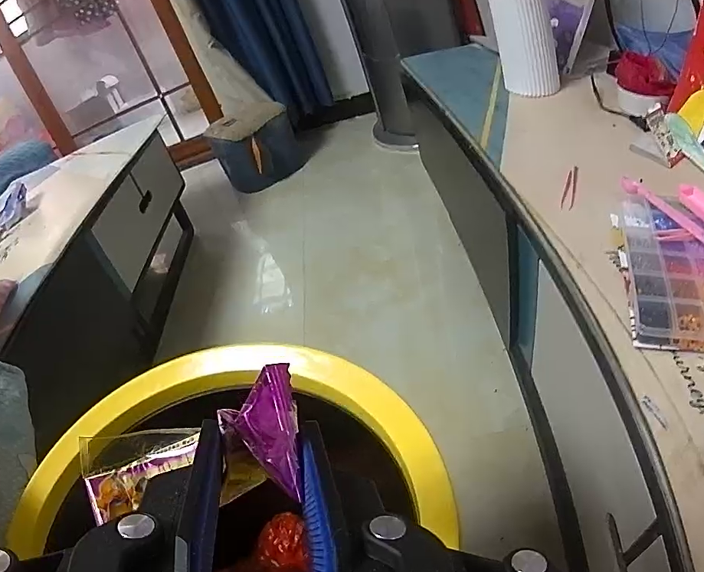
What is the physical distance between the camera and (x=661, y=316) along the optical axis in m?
0.30

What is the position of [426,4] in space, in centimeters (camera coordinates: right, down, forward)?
(28.8, -92.4, 134.9)

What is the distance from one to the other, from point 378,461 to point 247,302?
38.68 inches

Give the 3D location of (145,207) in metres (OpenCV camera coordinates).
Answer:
(-0.555, -0.222, 1.181)

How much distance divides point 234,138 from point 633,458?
4.914ft

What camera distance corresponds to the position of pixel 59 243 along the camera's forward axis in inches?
30.57

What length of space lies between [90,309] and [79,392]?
179mm

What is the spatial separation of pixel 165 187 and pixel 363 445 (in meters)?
1.28

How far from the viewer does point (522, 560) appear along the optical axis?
0.227 ft

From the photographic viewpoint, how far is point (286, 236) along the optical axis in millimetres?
1382

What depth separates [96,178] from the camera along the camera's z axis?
3.359 feet

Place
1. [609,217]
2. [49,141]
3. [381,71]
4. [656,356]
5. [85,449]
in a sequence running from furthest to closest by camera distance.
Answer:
[49,141]
[381,71]
[609,217]
[656,356]
[85,449]

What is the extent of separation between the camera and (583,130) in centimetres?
57.4

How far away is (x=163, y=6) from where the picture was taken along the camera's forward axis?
1.67m

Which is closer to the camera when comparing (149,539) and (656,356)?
(149,539)

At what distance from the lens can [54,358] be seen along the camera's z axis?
0.69 meters

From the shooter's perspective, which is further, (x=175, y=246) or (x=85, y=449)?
(x=175, y=246)

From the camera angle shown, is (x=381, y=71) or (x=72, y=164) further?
(x=381, y=71)

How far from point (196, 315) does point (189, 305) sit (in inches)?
2.24

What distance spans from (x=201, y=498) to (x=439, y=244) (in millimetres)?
1138

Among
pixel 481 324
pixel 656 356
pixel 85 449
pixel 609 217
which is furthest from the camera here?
pixel 481 324

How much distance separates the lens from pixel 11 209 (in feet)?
3.14

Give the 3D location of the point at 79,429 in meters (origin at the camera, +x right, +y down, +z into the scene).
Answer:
(-0.186, 0.100, 0.274)
